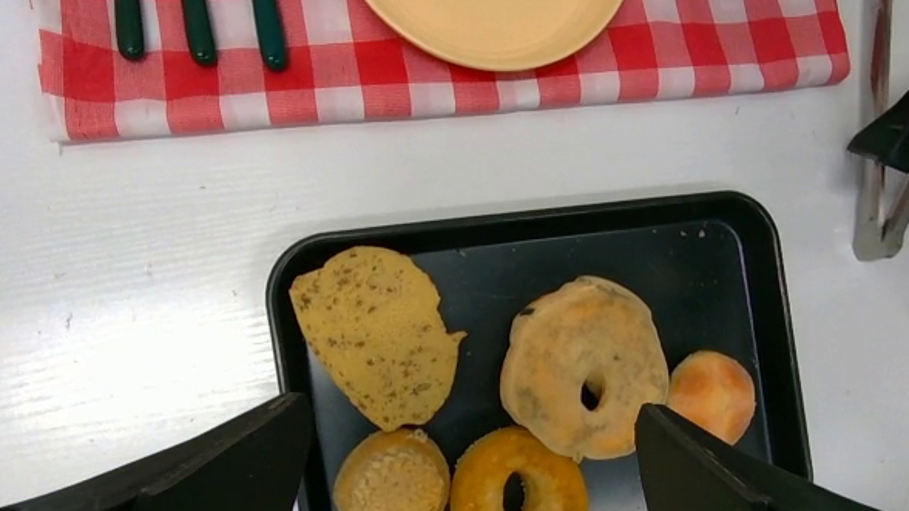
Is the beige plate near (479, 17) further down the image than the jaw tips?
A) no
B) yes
A
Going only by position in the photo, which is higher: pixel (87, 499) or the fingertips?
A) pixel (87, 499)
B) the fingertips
B
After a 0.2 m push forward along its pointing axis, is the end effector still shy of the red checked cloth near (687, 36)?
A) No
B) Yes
B
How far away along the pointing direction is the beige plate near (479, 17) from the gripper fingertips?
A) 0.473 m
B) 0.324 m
B
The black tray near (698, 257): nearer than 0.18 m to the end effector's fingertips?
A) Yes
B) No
B
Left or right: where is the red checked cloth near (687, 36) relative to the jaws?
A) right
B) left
A
